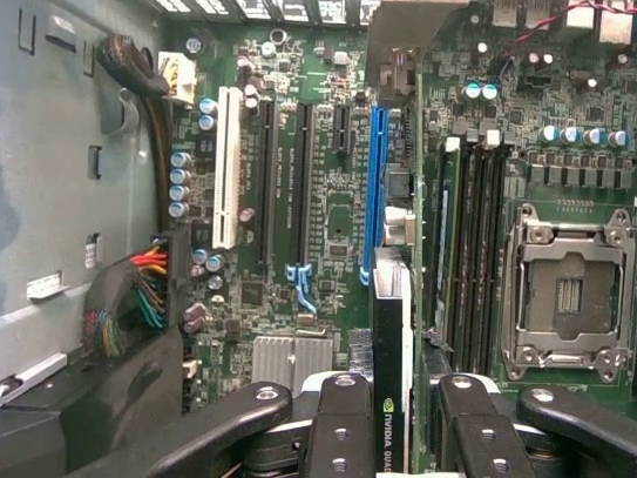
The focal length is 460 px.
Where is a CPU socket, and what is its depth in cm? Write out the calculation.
Pixel: (568, 283)
Endpoints: (564, 368), (571, 224)
Span in pixels = √((571 - 564)² + (368 - 224)²) = 144 px
Actual span ≈ 8.4 cm
Distance from the camera = focal length × actual span / span in pixels = 460 × 8.4 / 144 = 26.8 cm
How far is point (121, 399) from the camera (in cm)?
17.9
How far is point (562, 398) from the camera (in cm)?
10.4
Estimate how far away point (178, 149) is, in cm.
25.7
